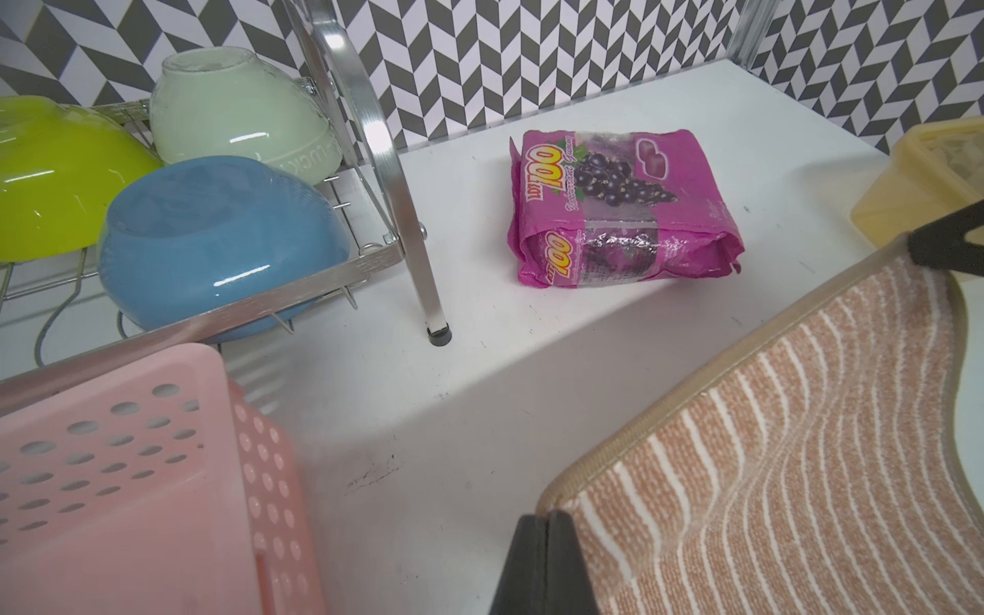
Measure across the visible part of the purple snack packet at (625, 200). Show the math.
Actual size ≈ 12.2 cm
Opposite edges: (625, 134), (626, 281)
Apparent size = √((626 − 625)² + (281 − 134)²) = 147 px
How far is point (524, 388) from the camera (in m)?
0.232
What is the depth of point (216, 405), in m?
0.145
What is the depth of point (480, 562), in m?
0.182
